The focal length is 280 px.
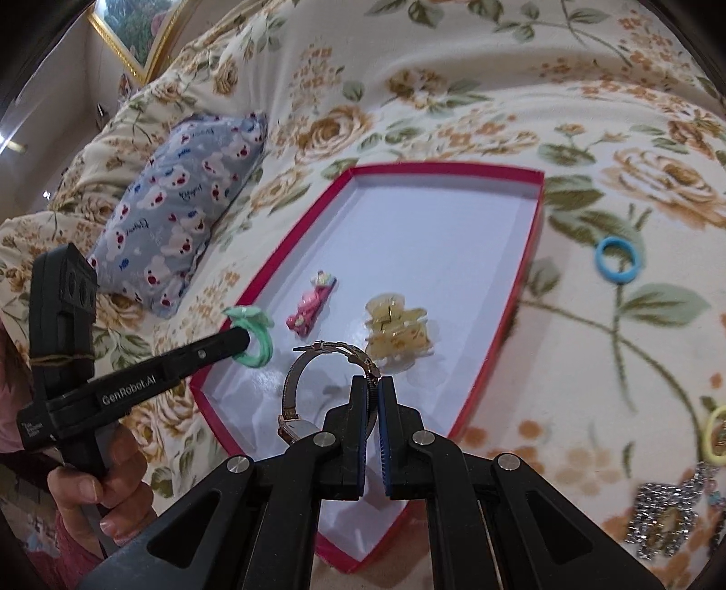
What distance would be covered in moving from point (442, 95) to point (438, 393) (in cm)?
43.4

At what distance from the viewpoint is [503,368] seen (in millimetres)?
133

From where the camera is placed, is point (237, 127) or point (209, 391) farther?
point (237, 127)

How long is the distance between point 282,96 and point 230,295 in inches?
17.61

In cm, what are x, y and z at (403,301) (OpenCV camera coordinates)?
(2.0, -0.6, 15.9)

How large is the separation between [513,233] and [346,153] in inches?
13.07

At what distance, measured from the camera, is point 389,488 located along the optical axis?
0.064 m

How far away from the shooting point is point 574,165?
17.5 centimetres

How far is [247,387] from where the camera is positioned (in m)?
0.213

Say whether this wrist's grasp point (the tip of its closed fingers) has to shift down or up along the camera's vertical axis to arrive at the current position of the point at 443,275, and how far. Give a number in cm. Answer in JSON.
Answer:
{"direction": "up", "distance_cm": 6.1}

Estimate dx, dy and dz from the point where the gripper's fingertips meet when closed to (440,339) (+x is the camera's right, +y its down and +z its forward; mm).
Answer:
(41, -20, 32)

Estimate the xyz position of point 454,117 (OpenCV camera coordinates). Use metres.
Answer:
(0.120, -0.269, 0.307)

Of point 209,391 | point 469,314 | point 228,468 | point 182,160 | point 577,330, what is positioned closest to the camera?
point 228,468

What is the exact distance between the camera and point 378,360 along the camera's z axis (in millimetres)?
164

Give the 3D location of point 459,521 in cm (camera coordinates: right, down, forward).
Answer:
(2.0, 4.5, 4.6)

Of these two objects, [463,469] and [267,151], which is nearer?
[463,469]

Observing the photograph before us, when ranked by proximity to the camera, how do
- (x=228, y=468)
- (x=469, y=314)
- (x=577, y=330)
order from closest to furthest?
(x=228, y=468)
(x=577, y=330)
(x=469, y=314)

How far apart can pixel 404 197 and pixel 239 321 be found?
0.179m

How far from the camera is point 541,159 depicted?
200 millimetres

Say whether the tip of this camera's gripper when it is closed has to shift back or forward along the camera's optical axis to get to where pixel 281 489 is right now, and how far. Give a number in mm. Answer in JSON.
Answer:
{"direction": "back", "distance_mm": 73}

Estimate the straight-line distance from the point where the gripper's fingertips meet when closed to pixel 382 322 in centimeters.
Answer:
4.1

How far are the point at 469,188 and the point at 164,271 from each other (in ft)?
1.760

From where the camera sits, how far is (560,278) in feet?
0.470

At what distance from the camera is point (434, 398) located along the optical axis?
143mm

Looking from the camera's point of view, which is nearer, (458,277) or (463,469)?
(463,469)

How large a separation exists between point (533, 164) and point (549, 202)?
5.5 centimetres

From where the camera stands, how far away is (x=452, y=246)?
0.625ft
